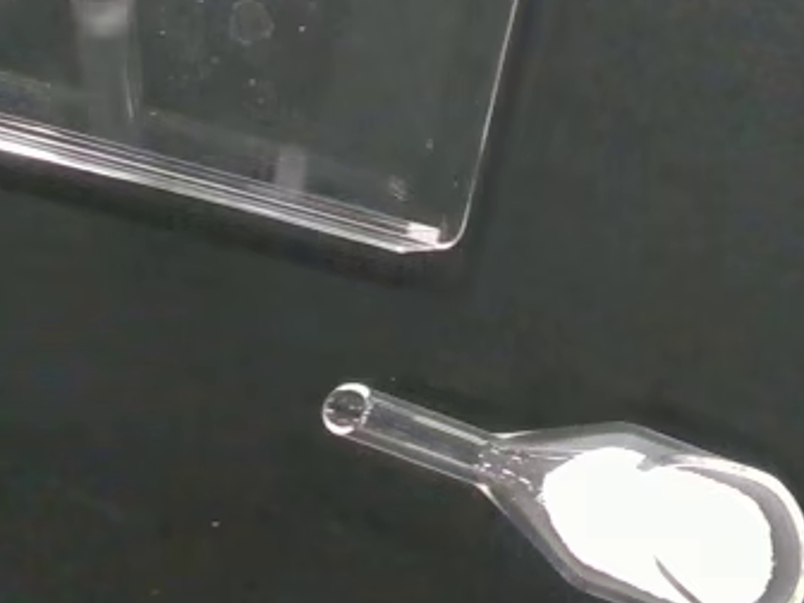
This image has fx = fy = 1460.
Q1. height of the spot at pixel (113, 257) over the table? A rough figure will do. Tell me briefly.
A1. It's 0cm up.

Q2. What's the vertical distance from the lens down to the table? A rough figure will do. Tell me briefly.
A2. It's 32cm up.

